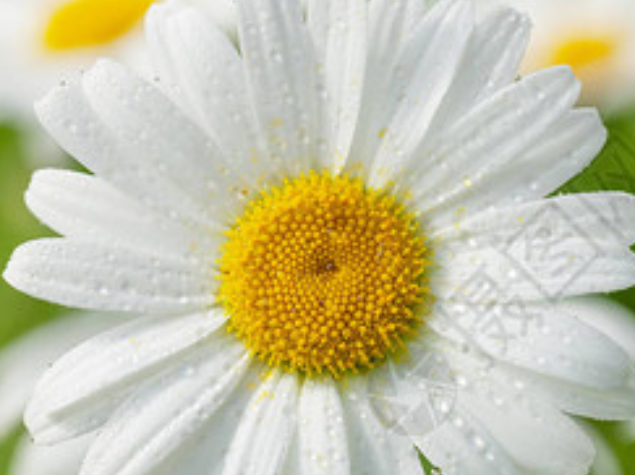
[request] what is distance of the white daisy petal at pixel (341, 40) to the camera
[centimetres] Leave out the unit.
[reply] 20.4
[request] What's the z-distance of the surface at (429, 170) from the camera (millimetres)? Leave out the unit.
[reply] 206
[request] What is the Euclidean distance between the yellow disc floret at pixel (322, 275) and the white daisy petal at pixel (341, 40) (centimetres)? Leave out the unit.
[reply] 1.9
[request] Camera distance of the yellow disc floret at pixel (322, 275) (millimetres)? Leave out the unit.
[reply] 206
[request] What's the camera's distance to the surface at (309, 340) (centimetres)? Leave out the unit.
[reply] 20.5
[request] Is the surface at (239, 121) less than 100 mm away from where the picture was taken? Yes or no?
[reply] No
